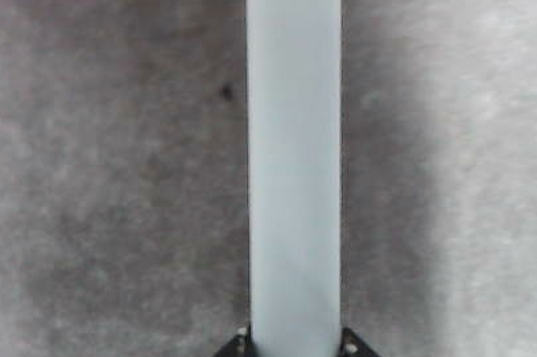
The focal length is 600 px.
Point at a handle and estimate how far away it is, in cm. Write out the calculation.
Position in the image: (293, 175)
Edges: (250, 228), (340, 227)
Size in the image = √((340 − 250)² + (228 − 227)²) = 90 px
True size ≈ 1.7 cm
Depth = focal length × true size ÷ size in the image = 600 × 1.7 ÷ 90 = 11.3 cm
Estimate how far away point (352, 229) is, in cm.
14.6
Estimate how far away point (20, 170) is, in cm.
13.5
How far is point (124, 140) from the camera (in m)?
0.139
